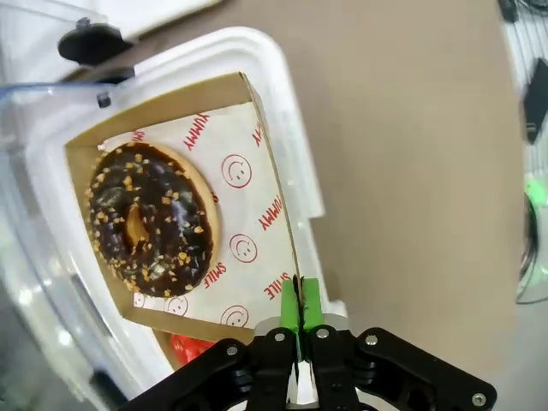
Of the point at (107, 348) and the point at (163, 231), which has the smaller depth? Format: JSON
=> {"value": "point at (163, 231)"}
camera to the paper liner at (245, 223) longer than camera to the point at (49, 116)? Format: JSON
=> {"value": false}
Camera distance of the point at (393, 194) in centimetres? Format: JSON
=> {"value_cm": 29.2}
